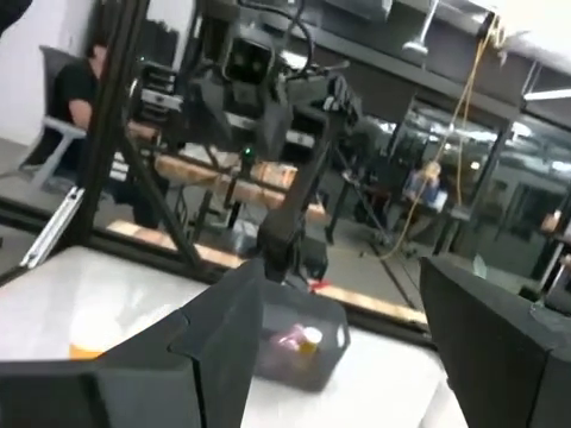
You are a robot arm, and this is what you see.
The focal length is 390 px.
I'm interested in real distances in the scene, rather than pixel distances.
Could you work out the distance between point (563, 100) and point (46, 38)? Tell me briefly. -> Best guess: 453cm.
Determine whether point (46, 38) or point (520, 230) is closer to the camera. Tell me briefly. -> That's point (46, 38).
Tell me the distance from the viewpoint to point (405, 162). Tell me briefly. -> It's 359cm away.
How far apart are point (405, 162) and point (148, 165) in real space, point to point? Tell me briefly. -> About 320cm apart.
